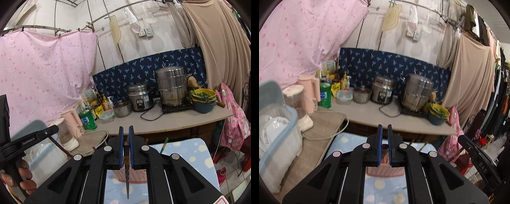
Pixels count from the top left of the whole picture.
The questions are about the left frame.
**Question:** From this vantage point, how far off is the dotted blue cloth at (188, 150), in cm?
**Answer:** 40.0

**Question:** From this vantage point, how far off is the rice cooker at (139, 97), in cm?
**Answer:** 90.3

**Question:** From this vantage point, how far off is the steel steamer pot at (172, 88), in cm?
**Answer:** 69.2

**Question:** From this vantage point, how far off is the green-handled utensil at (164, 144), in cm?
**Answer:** 30.1

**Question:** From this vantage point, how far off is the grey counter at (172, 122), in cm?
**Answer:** 64.7

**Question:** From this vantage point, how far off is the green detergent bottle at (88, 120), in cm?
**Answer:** 82.3

